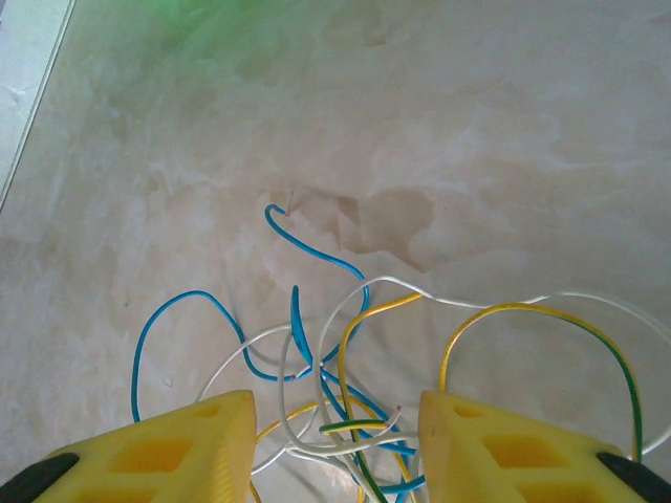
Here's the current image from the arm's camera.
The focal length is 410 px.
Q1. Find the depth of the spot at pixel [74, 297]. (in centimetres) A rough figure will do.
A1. approx. 26 cm

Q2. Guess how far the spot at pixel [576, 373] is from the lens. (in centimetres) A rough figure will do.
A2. approx. 11 cm

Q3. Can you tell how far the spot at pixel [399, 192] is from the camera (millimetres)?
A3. approx. 148 mm

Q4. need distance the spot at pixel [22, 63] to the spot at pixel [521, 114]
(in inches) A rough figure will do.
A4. approx. 15 in

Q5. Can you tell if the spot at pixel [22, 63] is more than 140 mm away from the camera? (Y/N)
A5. Y

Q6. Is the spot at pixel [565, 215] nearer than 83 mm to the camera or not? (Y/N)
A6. N

